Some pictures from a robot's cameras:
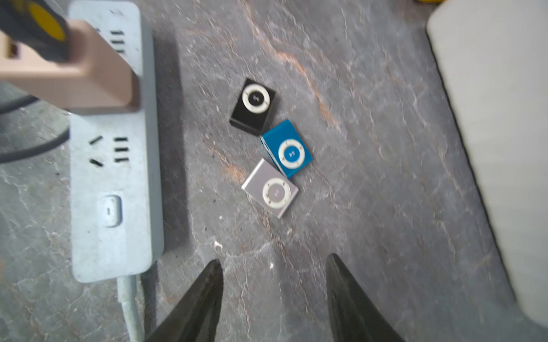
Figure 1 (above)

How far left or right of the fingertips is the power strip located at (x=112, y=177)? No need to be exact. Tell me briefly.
For the power strip located at (x=112, y=177): 101 millimeters left.
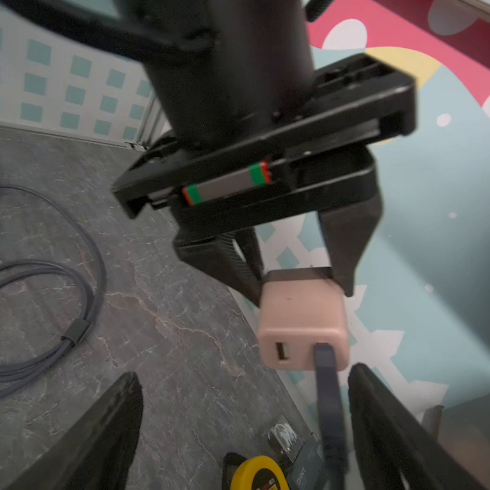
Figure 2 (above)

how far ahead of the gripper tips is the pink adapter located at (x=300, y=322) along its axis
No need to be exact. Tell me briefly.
About 30 millimeters along the axis.
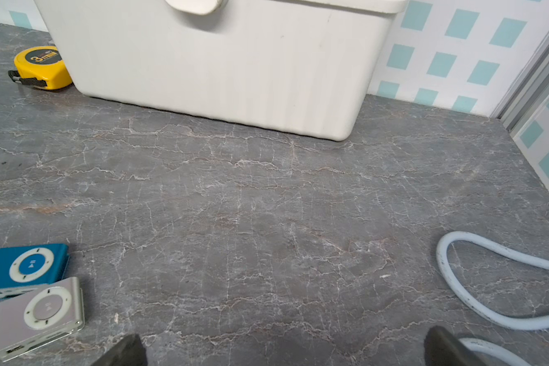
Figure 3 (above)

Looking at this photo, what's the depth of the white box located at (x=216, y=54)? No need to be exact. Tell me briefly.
Roughly 246 millimeters.
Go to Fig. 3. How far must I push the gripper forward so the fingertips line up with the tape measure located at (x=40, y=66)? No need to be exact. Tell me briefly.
260 millimeters or so.
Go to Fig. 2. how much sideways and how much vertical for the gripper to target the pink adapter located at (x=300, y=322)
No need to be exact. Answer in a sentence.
Correction is 26 millimeters right and 3 millimeters up.
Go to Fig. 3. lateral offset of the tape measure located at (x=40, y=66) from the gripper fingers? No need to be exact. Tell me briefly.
Roughly 260 millimeters left for the tape measure located at (x=40, y=66).
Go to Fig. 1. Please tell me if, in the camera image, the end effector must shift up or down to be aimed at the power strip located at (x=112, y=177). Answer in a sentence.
Camera frame says up.
